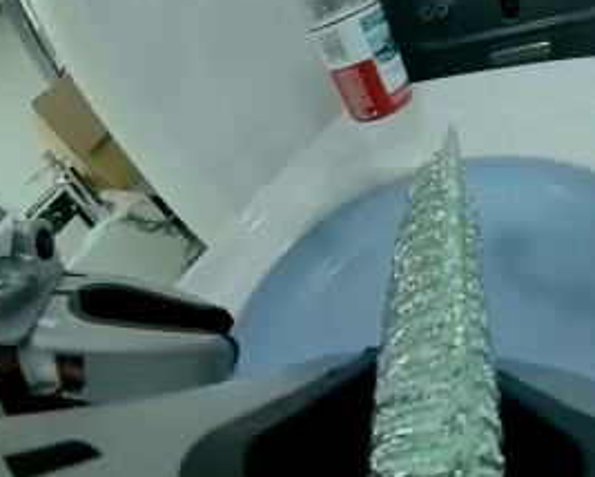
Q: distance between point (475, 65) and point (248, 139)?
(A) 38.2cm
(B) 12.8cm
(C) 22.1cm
A

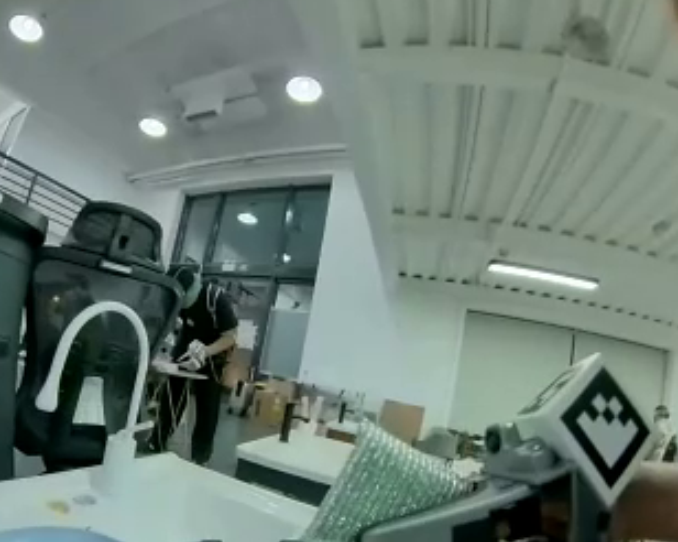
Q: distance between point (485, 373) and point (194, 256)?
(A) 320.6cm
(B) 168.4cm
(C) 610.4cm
C

